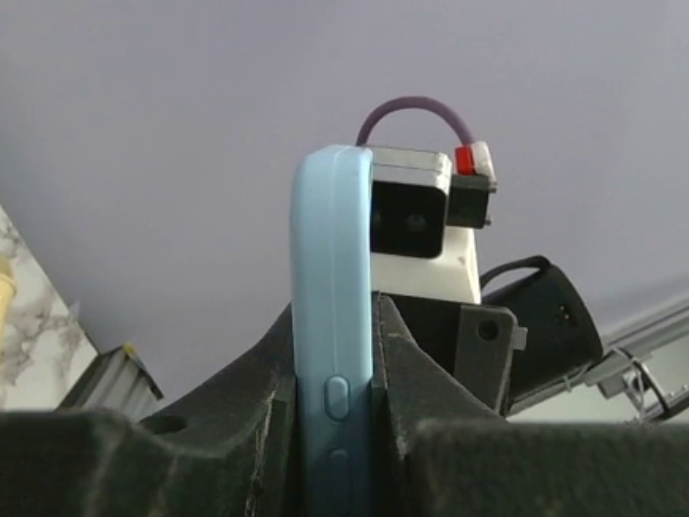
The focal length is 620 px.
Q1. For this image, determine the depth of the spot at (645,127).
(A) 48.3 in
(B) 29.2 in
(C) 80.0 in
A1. (B)

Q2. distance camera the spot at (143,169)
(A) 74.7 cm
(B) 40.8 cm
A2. (A)

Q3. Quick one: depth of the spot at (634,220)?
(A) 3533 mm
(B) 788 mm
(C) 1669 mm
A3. (B)

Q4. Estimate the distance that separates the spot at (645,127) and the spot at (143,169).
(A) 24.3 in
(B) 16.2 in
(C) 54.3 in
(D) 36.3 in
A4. (A)

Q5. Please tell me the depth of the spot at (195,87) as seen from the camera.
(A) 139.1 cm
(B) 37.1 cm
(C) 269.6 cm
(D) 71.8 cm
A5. (D)

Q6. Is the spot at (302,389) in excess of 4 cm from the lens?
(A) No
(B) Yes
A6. (B)

